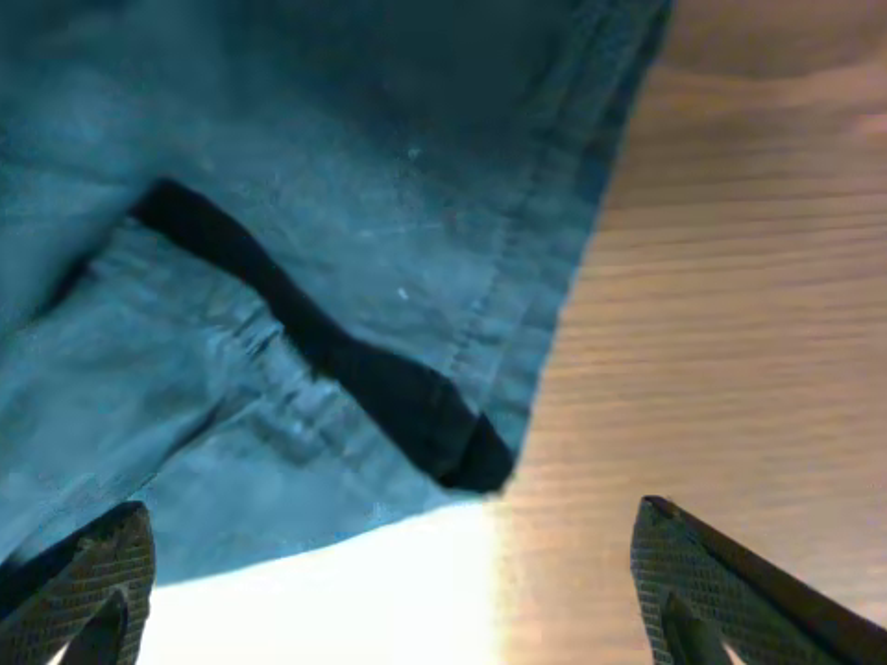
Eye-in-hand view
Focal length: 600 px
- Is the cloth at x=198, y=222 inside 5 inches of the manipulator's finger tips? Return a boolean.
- True
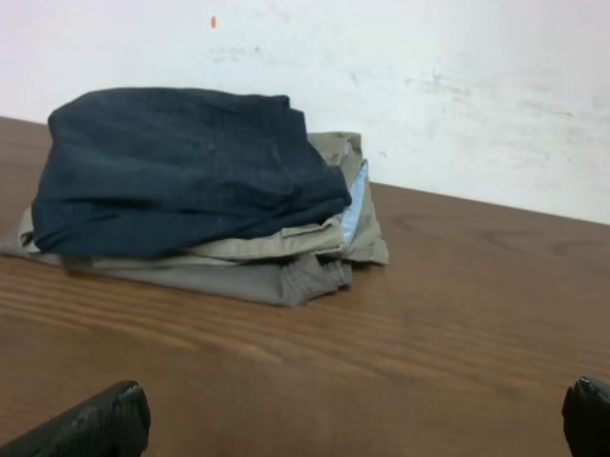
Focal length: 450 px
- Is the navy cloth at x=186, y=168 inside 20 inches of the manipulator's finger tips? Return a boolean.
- True
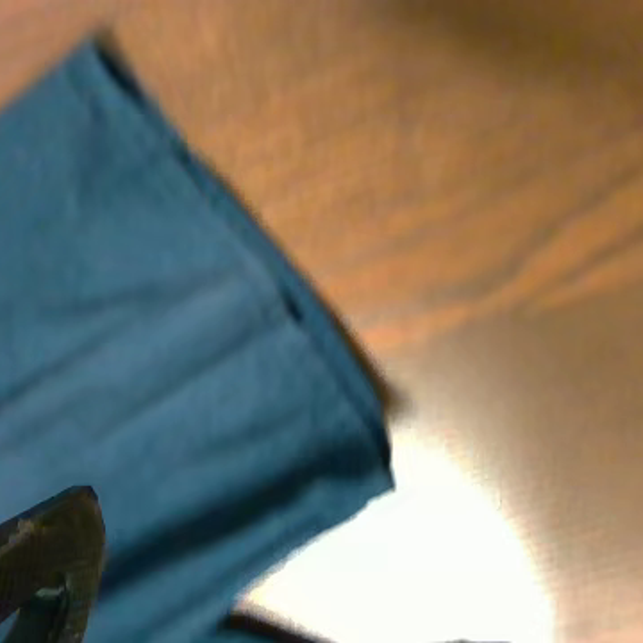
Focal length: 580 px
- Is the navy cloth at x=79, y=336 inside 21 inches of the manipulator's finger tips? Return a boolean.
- True
